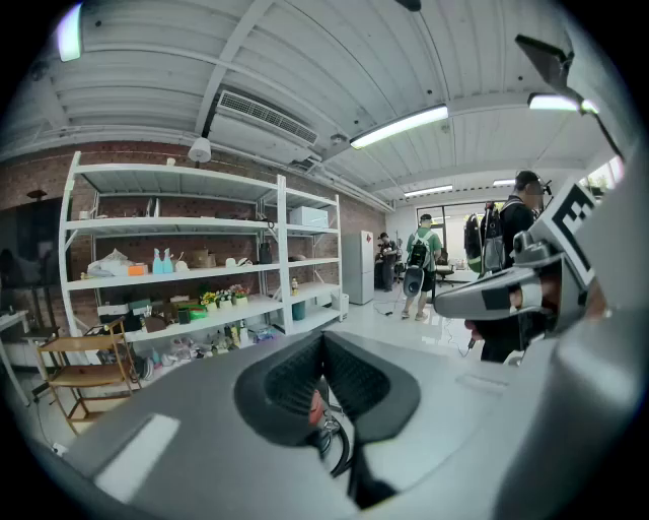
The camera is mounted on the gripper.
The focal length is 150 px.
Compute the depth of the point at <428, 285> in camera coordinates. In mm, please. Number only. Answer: 2139
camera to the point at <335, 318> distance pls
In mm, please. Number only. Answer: 2371
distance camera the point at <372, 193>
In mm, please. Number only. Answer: 3747
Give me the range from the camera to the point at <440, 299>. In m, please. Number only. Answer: 0.131
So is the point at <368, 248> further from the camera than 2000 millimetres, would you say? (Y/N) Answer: Y
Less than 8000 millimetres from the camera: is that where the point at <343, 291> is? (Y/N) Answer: Y
